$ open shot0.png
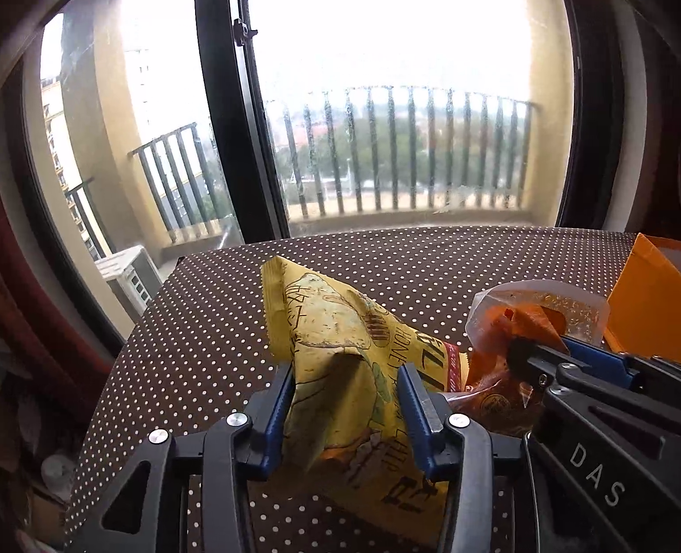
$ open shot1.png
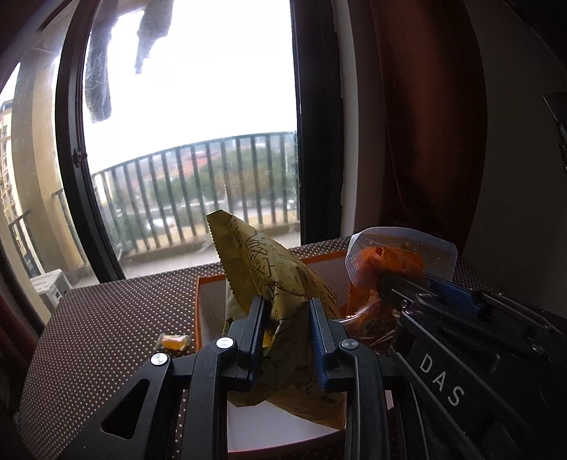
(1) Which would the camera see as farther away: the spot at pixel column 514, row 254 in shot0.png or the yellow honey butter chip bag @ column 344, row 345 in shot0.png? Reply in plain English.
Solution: The farther one is the spot at pixel column 514, row 254 in shot0.png.
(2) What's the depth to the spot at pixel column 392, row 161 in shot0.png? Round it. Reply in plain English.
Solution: I'd estimate 0.51 m.
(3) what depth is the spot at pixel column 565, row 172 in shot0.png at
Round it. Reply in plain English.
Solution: Looks like 0.47 m.
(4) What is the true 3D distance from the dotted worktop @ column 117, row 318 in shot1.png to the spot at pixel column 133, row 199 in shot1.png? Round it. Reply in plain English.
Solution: They're about 0.39 m apart.
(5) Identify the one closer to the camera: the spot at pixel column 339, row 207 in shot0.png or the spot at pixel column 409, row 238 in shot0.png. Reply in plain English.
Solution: The spot at pixel column 409, row 238 in shot0.png is nearer the lens.
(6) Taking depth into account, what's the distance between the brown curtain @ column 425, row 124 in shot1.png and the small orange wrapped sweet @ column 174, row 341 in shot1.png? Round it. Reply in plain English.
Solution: Best guess: 0.69 m.
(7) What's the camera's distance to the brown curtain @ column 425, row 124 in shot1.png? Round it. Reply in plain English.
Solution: It's about 0.39 m away.
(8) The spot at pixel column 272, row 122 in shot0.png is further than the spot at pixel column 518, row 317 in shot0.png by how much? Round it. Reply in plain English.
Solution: The spot at pixel column 272, row 122 in shot0.png sits 0.34 m further back.
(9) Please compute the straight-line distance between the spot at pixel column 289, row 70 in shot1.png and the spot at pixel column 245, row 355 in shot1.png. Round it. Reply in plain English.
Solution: I'd say 0.69 m.
